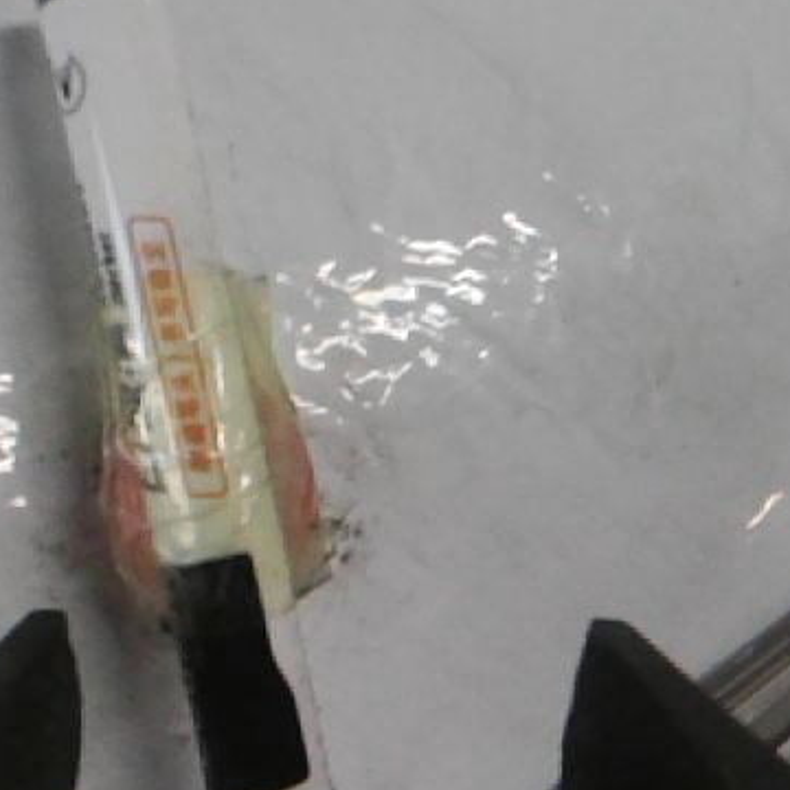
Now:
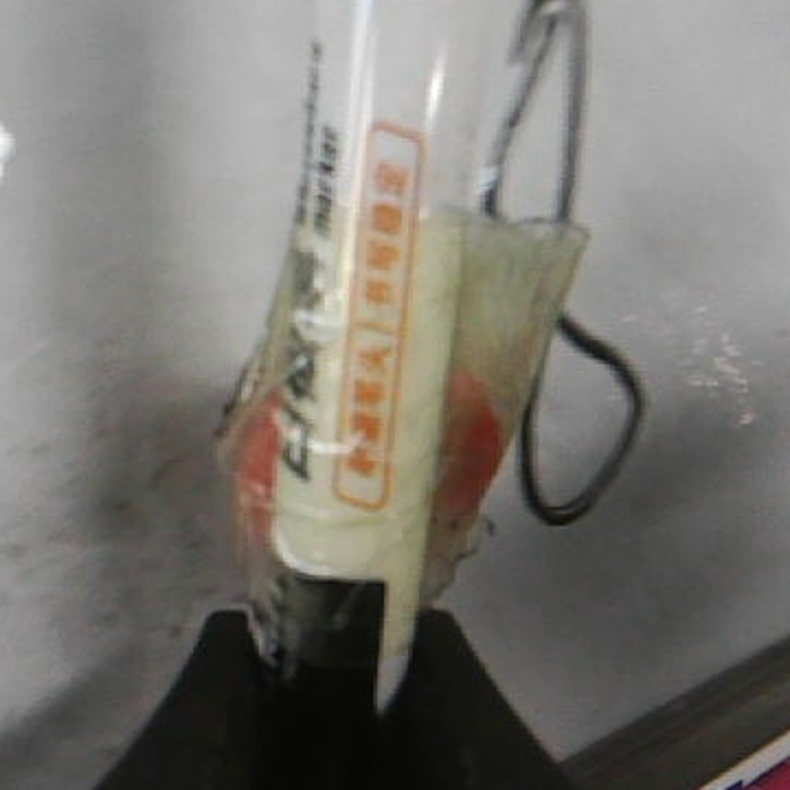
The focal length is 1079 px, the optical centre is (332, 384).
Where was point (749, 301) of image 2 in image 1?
[688, 258]
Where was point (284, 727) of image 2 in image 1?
moved
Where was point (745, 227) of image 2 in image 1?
[661, 194]
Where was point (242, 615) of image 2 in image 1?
on the gripper
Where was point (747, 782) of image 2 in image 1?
out of view
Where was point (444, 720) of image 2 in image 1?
on the gripper
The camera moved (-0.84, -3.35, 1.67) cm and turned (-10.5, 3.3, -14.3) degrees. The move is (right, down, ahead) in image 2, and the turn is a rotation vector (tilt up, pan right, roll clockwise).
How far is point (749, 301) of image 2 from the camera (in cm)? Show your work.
Same point in image 1: (688, 258)
Lens distortion: small
Corrected for the turn = (688, 258) rotated by (10.5, -3.3, 14.3) degrees = (676, 144)
Disparity in y = 144 - 301 = -157 px
Pixels from centre = 144 - 384 = -240 px
Depth = (focal length * move down - pixels from centre * move ahead) / disparity = (1079 * (-3.35) - (-240) * 1.67) / (-157) = (-3614.65 - (-400.8)) / (-157) = -3213.85 / (-157) = 20.5 cm
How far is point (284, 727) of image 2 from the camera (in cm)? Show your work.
Same point in image 1: it moved, so can't triangulate
Depth by eye: about 10.2 cm
